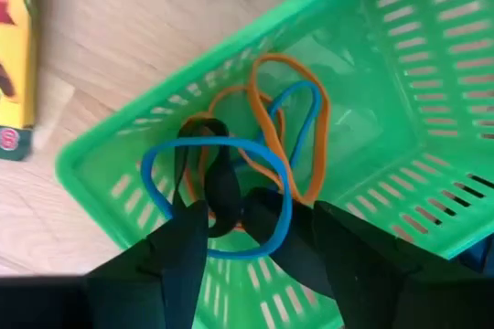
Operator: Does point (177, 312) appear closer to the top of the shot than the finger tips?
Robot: no
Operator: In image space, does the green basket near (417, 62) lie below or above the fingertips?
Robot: above
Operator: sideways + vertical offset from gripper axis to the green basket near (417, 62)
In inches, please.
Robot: 2.9 in right, then 2.0 in up
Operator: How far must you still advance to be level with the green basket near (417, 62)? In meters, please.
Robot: 0.050 m
